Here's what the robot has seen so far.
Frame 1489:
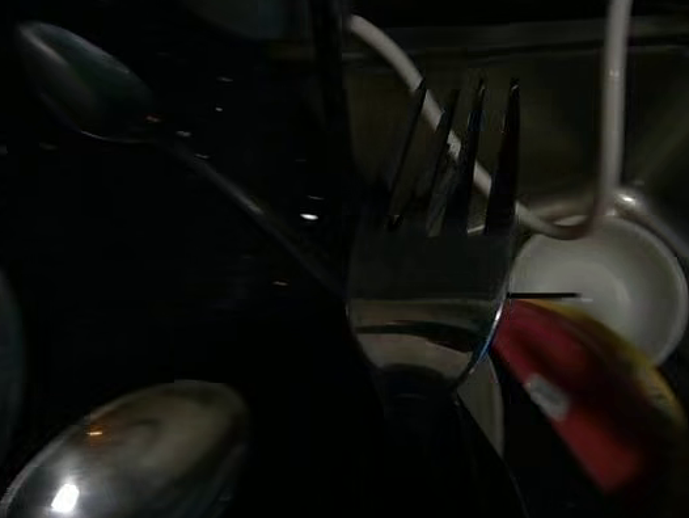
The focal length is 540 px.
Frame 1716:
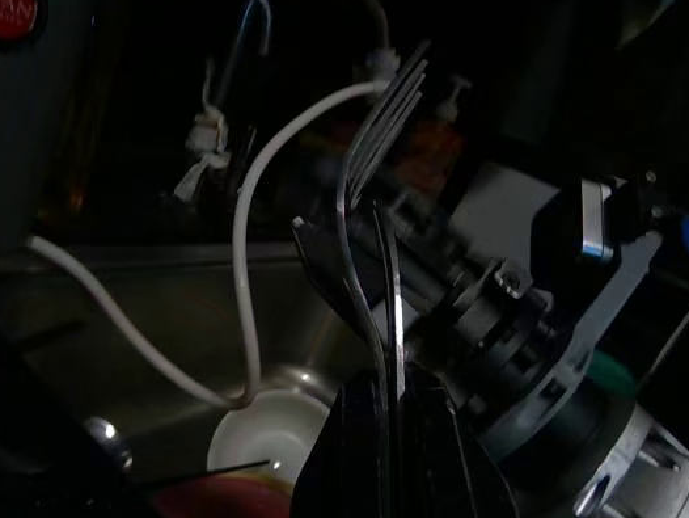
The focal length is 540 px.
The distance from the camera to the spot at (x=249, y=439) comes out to 54.4 centimeters.
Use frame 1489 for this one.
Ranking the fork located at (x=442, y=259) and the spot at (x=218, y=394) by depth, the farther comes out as the spot at (x=218, y=394).
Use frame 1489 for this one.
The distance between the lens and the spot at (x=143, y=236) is 18.7 centimeters.
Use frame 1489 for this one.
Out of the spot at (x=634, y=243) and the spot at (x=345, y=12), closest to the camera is the spot at (x=345, y=12).
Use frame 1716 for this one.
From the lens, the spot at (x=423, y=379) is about 9.3 centimeters away.
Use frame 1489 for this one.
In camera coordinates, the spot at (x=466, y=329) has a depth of 9.4 centimeters.
